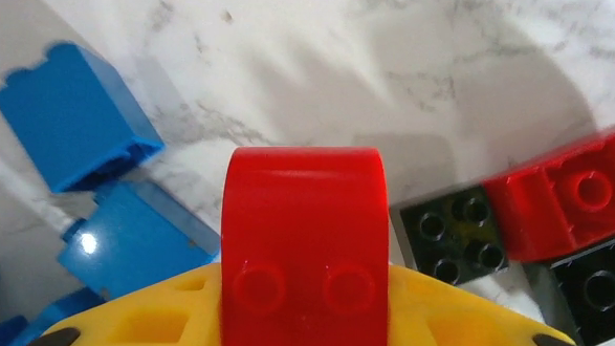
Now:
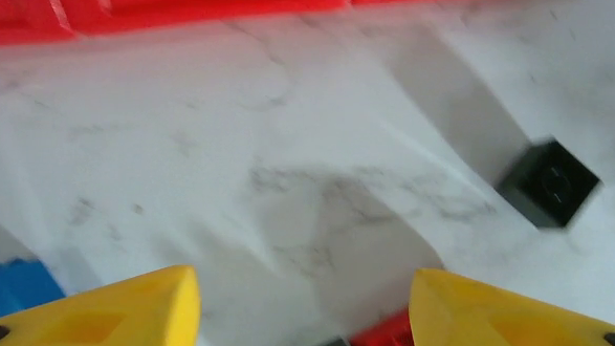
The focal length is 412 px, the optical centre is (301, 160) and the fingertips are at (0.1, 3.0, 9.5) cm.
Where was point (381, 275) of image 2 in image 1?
[515, 116]
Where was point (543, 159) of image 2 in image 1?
out of view
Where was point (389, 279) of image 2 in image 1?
[524, 121]
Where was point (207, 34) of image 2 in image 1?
out of view
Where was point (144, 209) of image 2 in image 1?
[234, 17]
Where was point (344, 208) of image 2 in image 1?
[473, 33]
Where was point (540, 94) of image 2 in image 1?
out of view
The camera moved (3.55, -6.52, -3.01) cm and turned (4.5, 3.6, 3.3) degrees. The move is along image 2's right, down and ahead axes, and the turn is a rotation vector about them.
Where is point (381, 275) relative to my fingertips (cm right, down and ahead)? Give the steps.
Match in image 1: (515, 116)
Lens distortion: small
With the camera's turn undone = (515, 116) rotated by (-4.5, -3.6, -3.3) degrees = (480, 138)
Shift in y = 138 - 275 = -137 px
Pixels from centre = 138 - 160 = -22 px
Depth = (focal length * move down - pixels from centre * move ahead) / shift = (412 * (-6.52) - (-22) * (-3.01)) / (-137) = (-2686.24 - 66.22) / (-137) = -2752.46 / (-137) = 20.1 cm
Right of the camera = (x - centre x) * depth / focal length = (381 - 301) * 20.1 / 412 = 3.9 cm
Down from the camera = (y - centre y) * depth / focal length = (275 - 160) * 20.1 / 412 = 5.6 cm
Offset = (right, down, depth) - fingertips = (3.9, 5.6, 20.1) - (0.1, 3.0, 9.5) = (3.8, 2.6, 10.6) cm
Between the fingers? no
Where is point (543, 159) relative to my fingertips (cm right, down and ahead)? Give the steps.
Match in image 1: out of view, so can't triangulate
Estimated depth ~ 19.0 cm
Right of the camera = (x - centre x) * depth / focal length = (543 - 301) * 19.0 / 412 = 11.2 cm
Down from the camera = (y - centre y) * depth / focal length = (159 - 160) * 19.0 / 412 = 0.0 cm
Offset = (right, down, depth) - fingertips = (11.2, 0.0, 19.0) - (0.1, 3.0, 9.5) = (11.1, -3.0, 9.5) cm
Between the fingers? no
